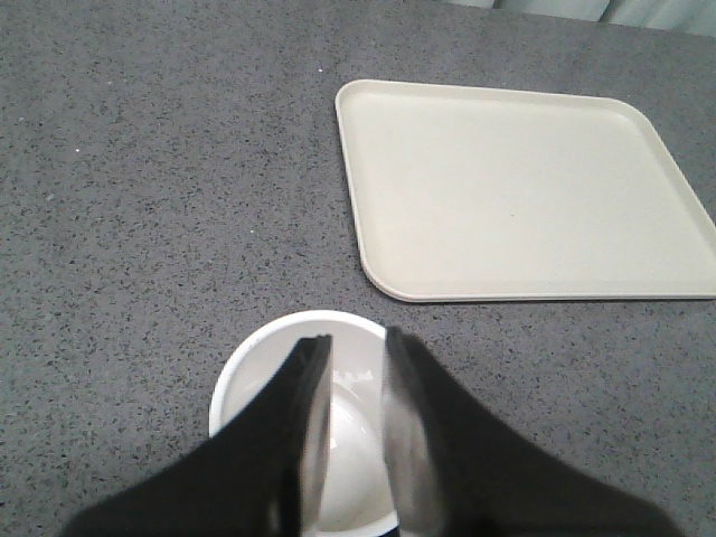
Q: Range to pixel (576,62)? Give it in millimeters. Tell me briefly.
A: The scene depth at pixel (576,62) is 587mm.
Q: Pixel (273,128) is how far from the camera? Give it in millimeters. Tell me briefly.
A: In camera coordinates, pixel (273,128) has a depth of 436mm.
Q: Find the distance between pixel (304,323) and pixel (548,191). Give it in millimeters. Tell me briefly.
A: Measured in 3D, the distance from pixel (304,323) to pixel (548,191) is 285mm.
